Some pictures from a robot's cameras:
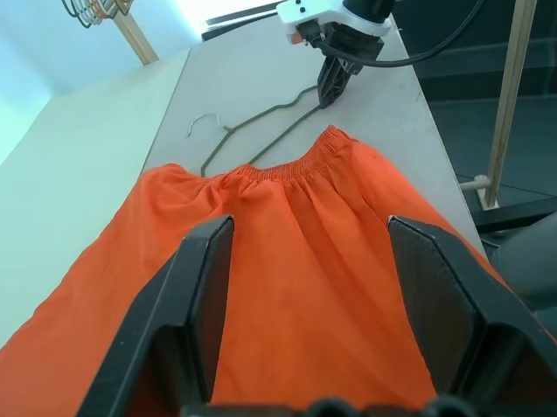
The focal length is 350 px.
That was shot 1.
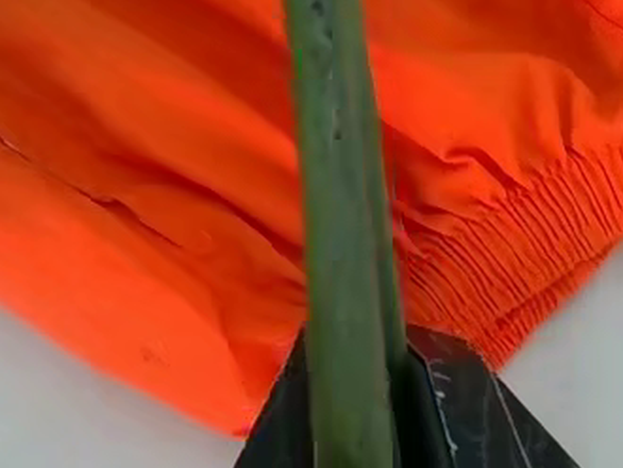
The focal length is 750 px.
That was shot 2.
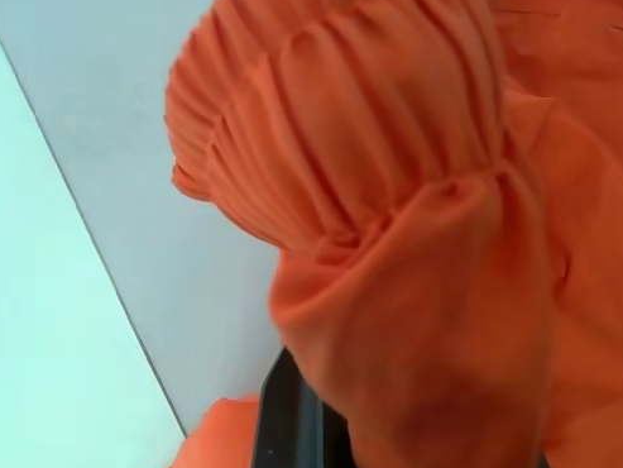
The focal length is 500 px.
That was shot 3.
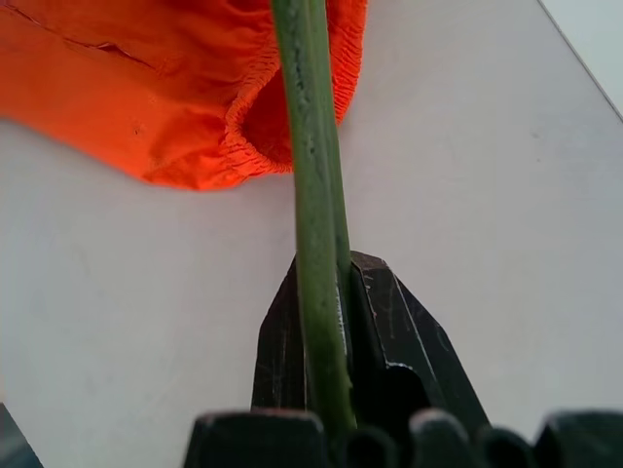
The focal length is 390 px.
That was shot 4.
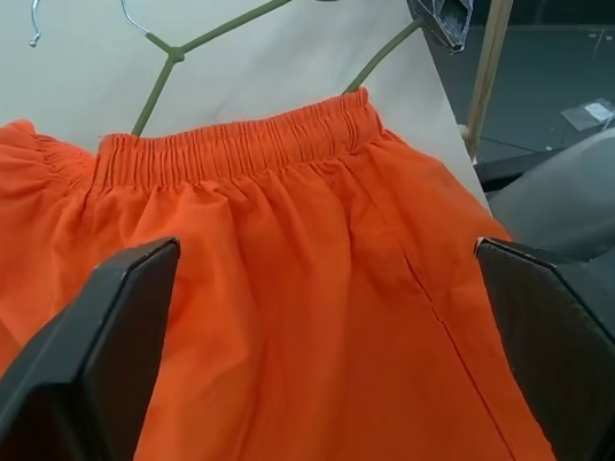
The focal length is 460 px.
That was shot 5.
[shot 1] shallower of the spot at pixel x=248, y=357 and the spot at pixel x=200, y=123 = spot at pixel x=248, y=357
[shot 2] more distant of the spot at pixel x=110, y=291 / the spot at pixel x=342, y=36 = spot at pixel x=110, y=291
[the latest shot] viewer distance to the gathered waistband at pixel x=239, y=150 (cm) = 23.1
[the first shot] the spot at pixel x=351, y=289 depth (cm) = 24.7
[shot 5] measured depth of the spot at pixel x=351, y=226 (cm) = 20.2
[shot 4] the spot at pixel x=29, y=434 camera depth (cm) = 15.2
